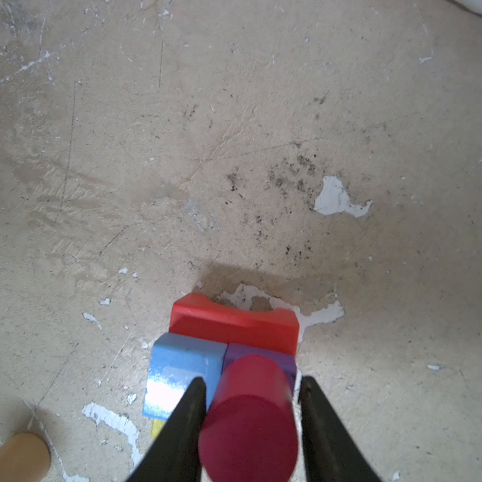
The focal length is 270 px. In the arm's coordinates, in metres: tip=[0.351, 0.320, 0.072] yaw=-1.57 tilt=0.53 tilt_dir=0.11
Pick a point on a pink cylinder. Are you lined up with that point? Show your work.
Pink cylinder: pixel (248, 437)
Spot straight below the gripper: (248, 393)
Offset right in the image ≈ 0.001 m
Offset up in the image ≈ -0.005 m
Image right, in the arm's axes = (cos(yaw), sin(yaw)) = (cos(-1.57), sin(-1.57)) = (0.001, -1.000)
Image up, in the arm's axes = (-sin(yaw), cos(yaw)) = (1.000, 0.001)
Move = offset right × image right + offset up × image up = 0.001 × (0.001, -1.000) + (-0.005) × (1.000, 0.001) = (-0.005, -0.001) m
Target = tip + move = (0.351, 0.320) + (-0.005, -0.001) = (0.346, 0.319) m
Length of the move = √((-0.005)² + (-0.001)²) = 0.005 m
Lined up (within 0.02 m)? 0.005 < 0.02, so yes
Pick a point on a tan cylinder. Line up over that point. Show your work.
Tan cylinder: pixel (17, 462)
Spot straight below the gripper: (248, 393)
Offset right in the image ≈ -0.127 m
Offset up in the image ≈ -0.058 m
Image right, in the arm's axes = (cos(yaw), sin(yaw)) = (cos(-1.57), sin(-1.57)) = (0.001, -1.000)
Image up, in the arm's axes = (-sin(yaw), cos(yaw)) = (1.000, 0.001)
Move = offset right × image right + offset up × image up = -0.127 × (0.001, -1.000) + (-0.058) × (1.000, 0.001) = (-0.058, 0.127) m
Target = tip + move = (0.351, 0.320) + (-0.058, 0.127) = (0.293, 0.447) m
Length of the move = √((-0.058)² + 0.127²) = 0.140 m
Lined up to begin with (within 0.02 m)? 0.140 ≥ 0.02, so no
